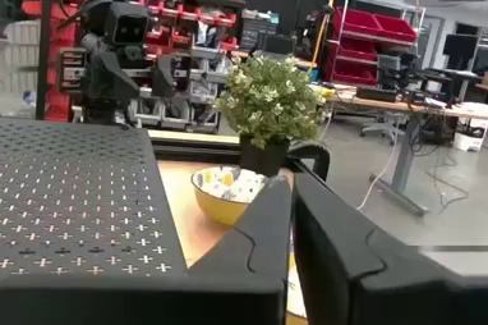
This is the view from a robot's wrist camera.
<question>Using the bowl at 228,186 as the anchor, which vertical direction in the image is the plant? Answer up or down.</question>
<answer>up</answer>
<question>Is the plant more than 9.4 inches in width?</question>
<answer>no</answer>
